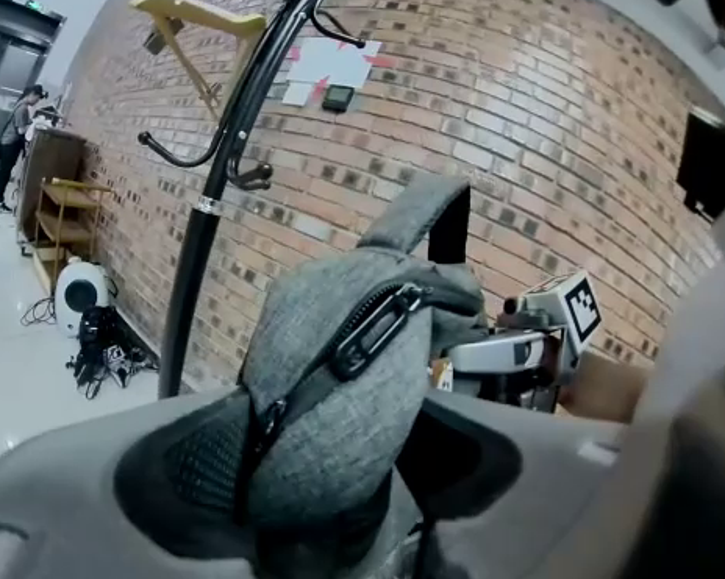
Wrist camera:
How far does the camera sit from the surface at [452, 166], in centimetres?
~60.0 cm
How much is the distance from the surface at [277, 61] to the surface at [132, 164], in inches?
~50.8 in
